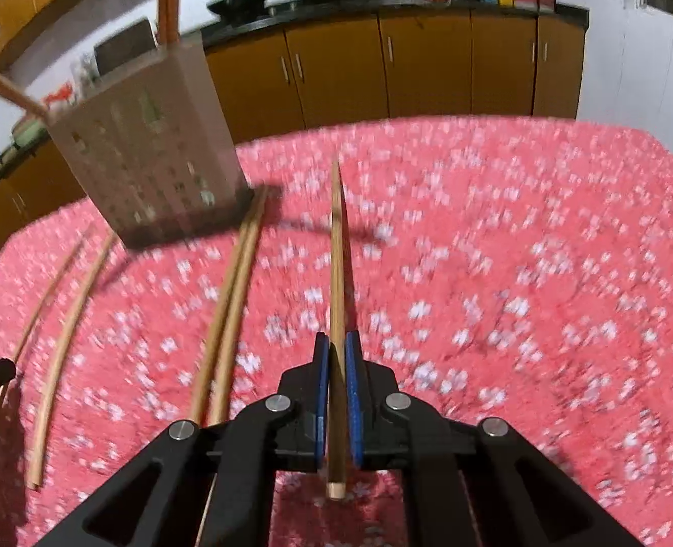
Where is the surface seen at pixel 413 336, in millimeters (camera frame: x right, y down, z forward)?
(38, 31, 149)

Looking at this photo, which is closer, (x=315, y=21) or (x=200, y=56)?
(x=200, y=56)

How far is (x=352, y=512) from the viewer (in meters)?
0.099

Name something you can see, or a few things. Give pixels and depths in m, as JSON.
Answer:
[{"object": "perforated utensil holder", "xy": [150, 147], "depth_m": 0.171}]

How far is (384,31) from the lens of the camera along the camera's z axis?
960 millimetres

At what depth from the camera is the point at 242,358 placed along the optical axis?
0.507 feet

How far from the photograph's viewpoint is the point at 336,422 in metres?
0.107

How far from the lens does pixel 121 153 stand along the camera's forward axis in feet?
0.555

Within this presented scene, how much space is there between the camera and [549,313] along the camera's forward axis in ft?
0.460

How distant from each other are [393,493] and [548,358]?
9.6 cm

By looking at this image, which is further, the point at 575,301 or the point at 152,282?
the point at 152,282

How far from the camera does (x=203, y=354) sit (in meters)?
0.159

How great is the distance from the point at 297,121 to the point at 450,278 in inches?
50.08

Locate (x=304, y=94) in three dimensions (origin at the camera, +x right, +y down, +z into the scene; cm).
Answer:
(-13.4, -74.3, 114.4)

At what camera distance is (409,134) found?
29.5cm

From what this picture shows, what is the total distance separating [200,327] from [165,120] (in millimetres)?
131

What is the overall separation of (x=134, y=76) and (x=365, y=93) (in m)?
1.246
